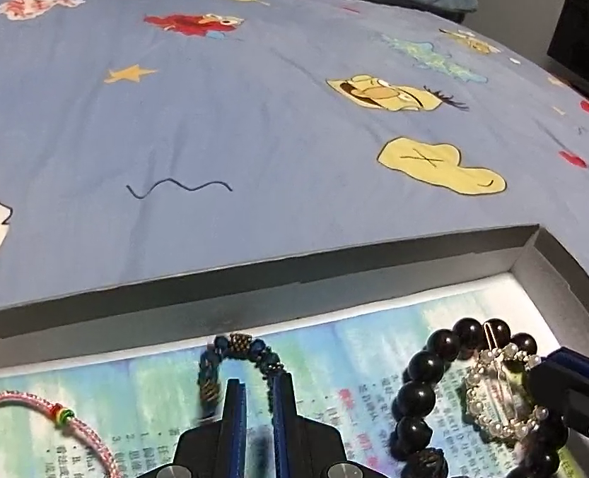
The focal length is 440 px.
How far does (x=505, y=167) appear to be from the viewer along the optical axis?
1.103 feet

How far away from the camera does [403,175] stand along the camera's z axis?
0.926 ft

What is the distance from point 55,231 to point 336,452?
17.0cm

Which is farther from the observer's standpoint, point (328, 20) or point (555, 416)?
point (328, 20)

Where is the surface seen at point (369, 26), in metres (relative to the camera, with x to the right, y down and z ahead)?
(0.129, -0.359, 0.664)

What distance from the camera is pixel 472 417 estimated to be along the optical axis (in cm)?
15.0

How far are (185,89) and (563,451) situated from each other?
354 millimetres

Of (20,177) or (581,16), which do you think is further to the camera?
(581,16)

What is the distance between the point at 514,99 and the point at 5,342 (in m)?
0.616

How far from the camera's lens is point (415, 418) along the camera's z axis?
14.1 centimetres

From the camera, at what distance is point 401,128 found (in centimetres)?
34.6

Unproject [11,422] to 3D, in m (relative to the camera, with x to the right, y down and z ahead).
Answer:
(-0.097, 0.061, 0.117)

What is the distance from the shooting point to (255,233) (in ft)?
0.693

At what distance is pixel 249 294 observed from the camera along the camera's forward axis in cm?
15.6

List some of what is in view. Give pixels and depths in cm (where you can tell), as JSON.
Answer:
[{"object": "gray tray", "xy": [191, 306], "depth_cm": 14.8}, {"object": "pink cord bracelet", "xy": [9, 446]}, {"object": "black bead bracelet", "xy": [418, 428]}, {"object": "blue beaded bracelet", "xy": [237, 349]}]

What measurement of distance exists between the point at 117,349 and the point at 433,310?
5.33 inches

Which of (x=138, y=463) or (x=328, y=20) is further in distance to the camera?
(x=328, y=20)

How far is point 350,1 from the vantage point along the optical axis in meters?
0.857
